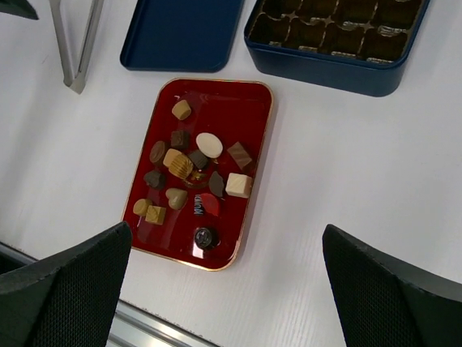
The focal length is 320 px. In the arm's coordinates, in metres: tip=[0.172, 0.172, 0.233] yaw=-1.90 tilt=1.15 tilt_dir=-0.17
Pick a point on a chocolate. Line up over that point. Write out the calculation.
Chocolate: pixel (155, 179)
Where the gripper would land: (296, 257)
Offset right in the image ≈ -0.176 m
Offset up in the image ≈ 0.101 m
Image right, in the arm's axes = (cos(yaw), sin(yaw)) = (cos(-1.90), sin(-1.90)) = (-0.323, -0.946)
Image up, in the arm's axes = (-sin(yaw), cos(yaw)) = (0.946, -0.323)
Move = offset right × image right + offset up × image up = -0.176 × (-0.323, -0.946) + 0.101 × (0.946, -0.323) = (0.152, 0.134) m
Target = tip + move = (0.172, 0.172) + (0.152, 0.134) = (0.324, 0.306) m
Distance to move = √(0.152² + 0.134²) = 0.203 m
Lined up already (within 0.02 m)? 0.203 ≥ 0.02, so no
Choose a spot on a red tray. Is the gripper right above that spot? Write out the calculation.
Red tray: pixel (233, 110)
Where the gripper would land: (296, 257)
Offset right in the image ≈ -0.074 m
Offset up in the image ≈ 0.191 m
Image right, in the arm's axes = (cos(yaw), sin(yaw)) = (cos(-1.90), sin(-1.90)) = (-0.323, -0.946)
Image up, in the arm's axes = (-sin(yaw), cos(yaw)) = (0.946, -0.323)
Move = offset right × image right + offset up × image up = -0.074 × (-0.323, -0.946) + 0.191 × (0.946, -0.323) = (0.205, 0.008) m
Target = tip + move = (0.172, 0.172) + (0.205, 0.008) = (0.377, 0.180) m
Distance to move = √(0.205² + 0.008²) = 0.205 m
Lined up (within 0.02 m)? 0.205 ≥ 0.02, so no
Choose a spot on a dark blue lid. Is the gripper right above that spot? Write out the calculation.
Dark blue lid: pixel (175, 35)
Where the gripper would land: (296, 257)
Offset right in the image ≈ -0.167 m
Offset up in the image ≈ 0.335 m
Image right, in the arm's axes = (cos(yaw), sin(yaw)) = (cos(-1.90), sin(-1.90)) = (-0.323, -0.946)
Image up, in the arm's axes = (-sin(yaw), cos(yaw)) = (0.946, -0.323)
Move = offset right × image right + offset up × image up = -0.167 × (-0.323, -0.946) + 0.335 × (0.946, -0.323) = (0.371, 0.050) m
Target = tip + move = (0.172, 0.172) + (0.371, 0.050) = (0.543, 0.222) m
Distance to move = √(0.371² + 0.050²) = 0.374 m
Lined up (within 0.02 m)? 0.374 ≥ 0.02, so no
